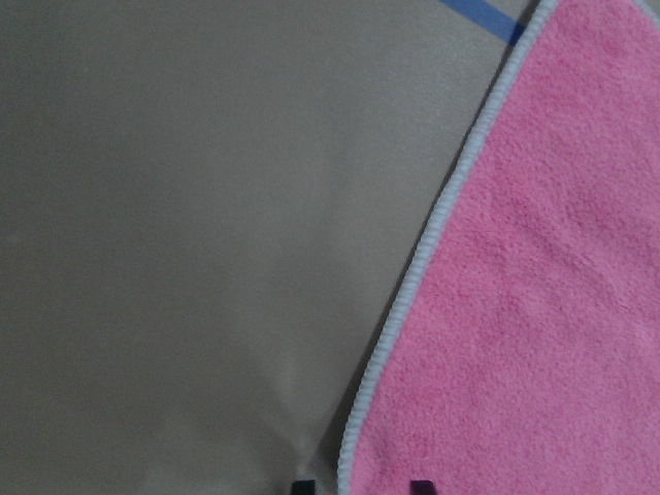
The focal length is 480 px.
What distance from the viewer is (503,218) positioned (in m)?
0.187

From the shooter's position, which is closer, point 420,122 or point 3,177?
point 3,177

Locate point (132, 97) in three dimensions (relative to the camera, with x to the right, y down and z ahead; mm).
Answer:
(-62, -48, 151)

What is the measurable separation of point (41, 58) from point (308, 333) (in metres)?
0.120

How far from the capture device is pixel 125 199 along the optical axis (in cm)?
15.0

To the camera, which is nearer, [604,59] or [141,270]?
[141,270]

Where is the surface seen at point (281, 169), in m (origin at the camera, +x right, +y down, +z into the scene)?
(-0.017, -0.027, 0.164)

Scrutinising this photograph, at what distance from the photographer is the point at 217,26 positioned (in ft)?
0.518

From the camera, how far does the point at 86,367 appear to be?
0.147 metres

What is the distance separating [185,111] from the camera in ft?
0.509

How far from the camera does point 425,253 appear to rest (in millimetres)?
178

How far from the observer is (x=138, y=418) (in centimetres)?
15.2

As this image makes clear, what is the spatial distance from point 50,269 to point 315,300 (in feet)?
0.274

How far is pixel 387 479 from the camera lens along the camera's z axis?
17.2cm

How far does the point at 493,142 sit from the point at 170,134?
11.9 centimetres

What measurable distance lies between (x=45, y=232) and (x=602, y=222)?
0.679 ft

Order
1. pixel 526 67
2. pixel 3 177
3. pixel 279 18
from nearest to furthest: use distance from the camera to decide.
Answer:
pixel 3 177, pixel 279 18, pixel 526 67

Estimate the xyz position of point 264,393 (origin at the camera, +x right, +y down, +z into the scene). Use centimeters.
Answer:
(-2.2, 4.9, 16.3)

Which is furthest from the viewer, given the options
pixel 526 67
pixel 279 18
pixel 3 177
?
pixel 526 67

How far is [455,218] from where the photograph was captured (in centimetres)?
18.1

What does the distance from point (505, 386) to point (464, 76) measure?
0.395 feet

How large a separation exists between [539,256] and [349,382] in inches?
3.57
